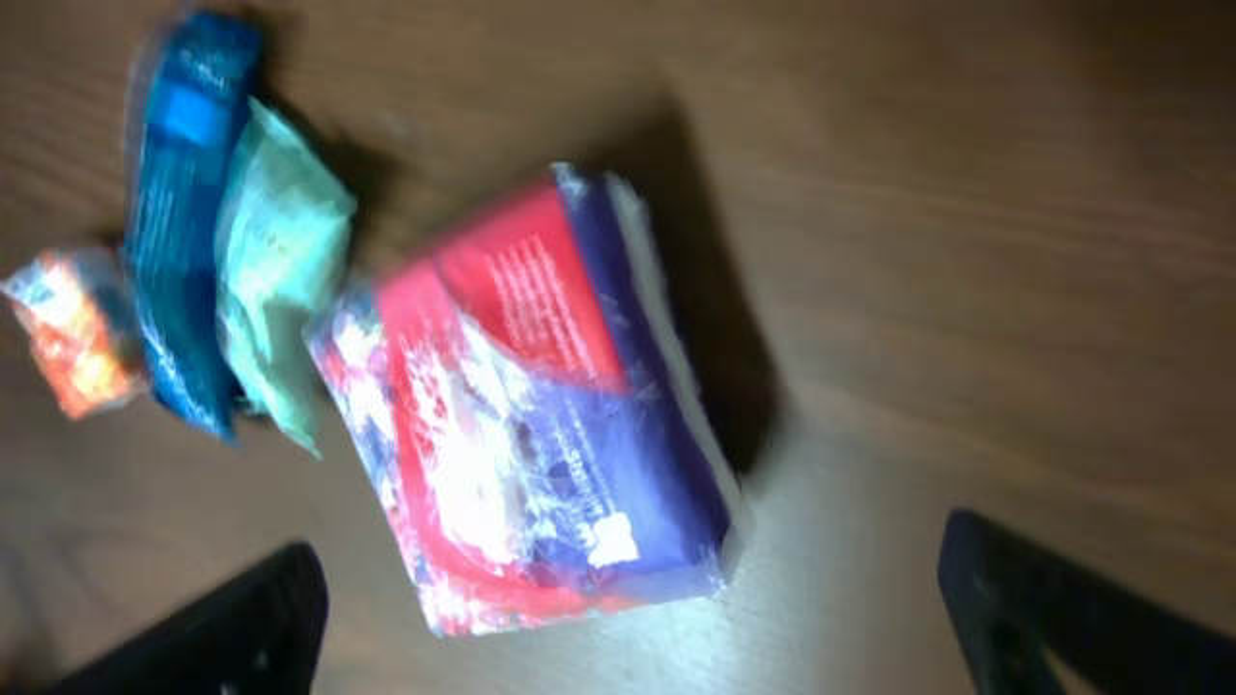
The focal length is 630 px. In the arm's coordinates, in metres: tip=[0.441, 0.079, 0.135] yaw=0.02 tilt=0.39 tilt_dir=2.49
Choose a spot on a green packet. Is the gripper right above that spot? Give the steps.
Green packet: at (290, 205)
Where the gripper would land: (735, 370)
Gap right in the image ≈ -0.164 m
Gap up in the image ≈ 0.058 m
Image right, in the arm's axes = (cos(yaw), sin(yaw)) = (cos(0.02), sin(0.02)) = (1.000, 0.020)
Image up, in the arm's axes = (-sin(yaw), cos(yaw)) = (-0.020, 1.000)
Move = gap right × image right + gap up × image up = -0.164 × (1.000, 0.020) + 0.058 × (-0.020, 1.000) = (-0.165, 0.055) m
New position = tip + move = (0.441, 0.079) + (-0.165, 0.055) = (0.276, 0.134) m
Distance to move = √((-0.165)² + 0.055²) = 0.174 m
Lined up (within 0.02 m)? 0.174 ≥ 0.02, so no
